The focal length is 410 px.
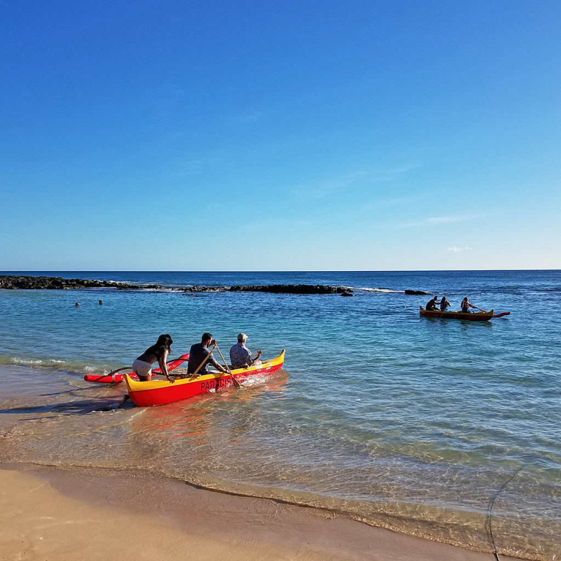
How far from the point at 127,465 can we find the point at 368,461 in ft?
11.4

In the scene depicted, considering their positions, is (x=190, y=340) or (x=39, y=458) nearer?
(x=39, y=458)

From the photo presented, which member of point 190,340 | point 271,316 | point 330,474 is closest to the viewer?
point 330,474

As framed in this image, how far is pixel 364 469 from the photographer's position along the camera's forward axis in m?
5.75

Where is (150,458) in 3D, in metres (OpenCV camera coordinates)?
(-1.93, 2.64, 6.05)

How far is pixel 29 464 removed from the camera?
5715mm

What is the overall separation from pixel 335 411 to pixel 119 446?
13.2ft

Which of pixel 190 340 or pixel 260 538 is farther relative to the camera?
pixel 190 340

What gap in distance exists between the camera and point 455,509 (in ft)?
15.6

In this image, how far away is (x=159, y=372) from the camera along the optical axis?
10836 millimetres

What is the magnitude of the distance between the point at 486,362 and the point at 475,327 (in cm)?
990

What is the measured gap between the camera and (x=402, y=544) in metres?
4.05

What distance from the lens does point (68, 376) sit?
1130 cm

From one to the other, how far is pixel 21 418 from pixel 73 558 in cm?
515

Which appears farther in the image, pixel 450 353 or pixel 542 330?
pixel 542 330

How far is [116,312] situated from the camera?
28453 millimetres

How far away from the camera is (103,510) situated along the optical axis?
14.8ft

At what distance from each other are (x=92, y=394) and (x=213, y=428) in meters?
3.92

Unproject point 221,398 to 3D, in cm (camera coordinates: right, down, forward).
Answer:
(-140, 278, 959)

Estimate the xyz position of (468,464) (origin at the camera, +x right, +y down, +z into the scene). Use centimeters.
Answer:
(273, 267, 590)

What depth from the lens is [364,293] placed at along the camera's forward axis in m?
53.2

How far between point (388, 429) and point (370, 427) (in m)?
0.32

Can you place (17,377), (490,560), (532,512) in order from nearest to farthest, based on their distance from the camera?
(490,560) < (532,512) < (17,377)
